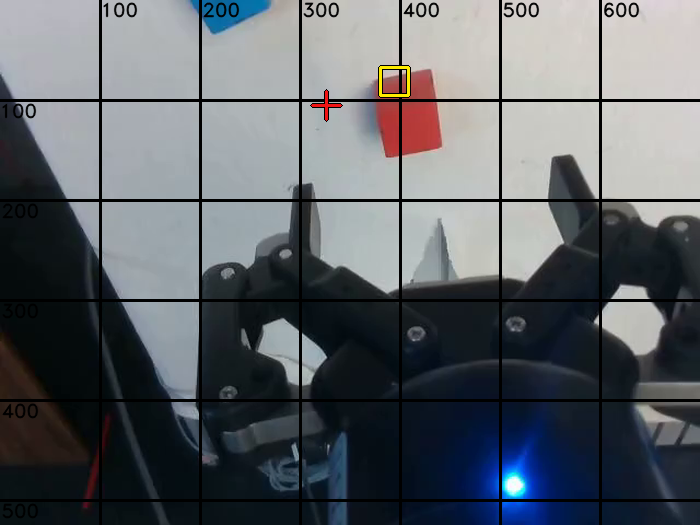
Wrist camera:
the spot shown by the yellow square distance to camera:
56.2 centimetres
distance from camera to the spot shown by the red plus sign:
59.2 centimetres
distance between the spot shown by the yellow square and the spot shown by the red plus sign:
6.7 centimetres
